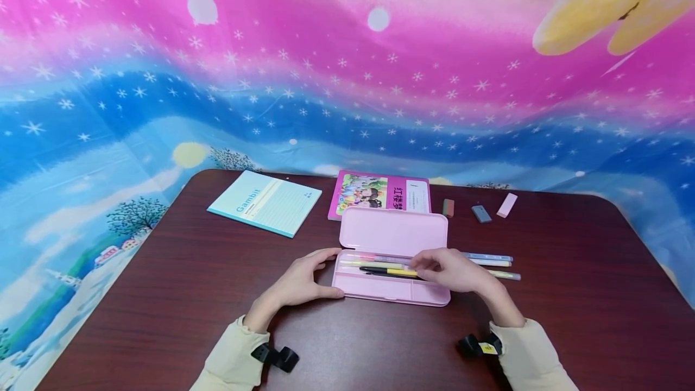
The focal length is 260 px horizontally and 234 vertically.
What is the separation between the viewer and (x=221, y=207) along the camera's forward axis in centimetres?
56.1

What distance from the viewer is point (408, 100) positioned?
420mm

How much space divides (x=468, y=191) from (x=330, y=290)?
19.06 inches

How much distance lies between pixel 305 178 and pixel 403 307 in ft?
1.260

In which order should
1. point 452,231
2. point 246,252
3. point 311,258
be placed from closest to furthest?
point 311,258 < point 246,252 < point 452,231

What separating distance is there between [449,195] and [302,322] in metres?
0.490

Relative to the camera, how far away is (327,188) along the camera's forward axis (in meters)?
0.613

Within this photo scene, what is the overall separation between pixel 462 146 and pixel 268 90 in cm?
38.7

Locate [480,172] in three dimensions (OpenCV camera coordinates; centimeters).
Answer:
(29.8, -6.0, 60.4)

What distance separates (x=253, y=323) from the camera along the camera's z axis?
13.92 inches

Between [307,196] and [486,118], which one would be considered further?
[307,196]

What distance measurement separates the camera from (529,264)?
0.485m

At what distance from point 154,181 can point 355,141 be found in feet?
1.412

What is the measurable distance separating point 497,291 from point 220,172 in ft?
2.086

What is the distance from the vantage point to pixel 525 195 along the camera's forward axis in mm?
636

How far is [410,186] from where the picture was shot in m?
0.612

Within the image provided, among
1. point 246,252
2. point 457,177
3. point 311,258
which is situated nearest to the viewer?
point 311,258

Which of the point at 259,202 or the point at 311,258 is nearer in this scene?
the point at 311,258

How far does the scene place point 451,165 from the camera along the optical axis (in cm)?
58.1

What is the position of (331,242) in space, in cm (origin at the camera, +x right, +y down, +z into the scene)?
(-4.3, 10.4, 51.8)

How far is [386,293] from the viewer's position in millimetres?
439

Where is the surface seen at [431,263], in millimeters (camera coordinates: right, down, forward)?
(140, 133, 461)

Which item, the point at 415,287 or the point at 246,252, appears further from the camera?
the point at 246,252
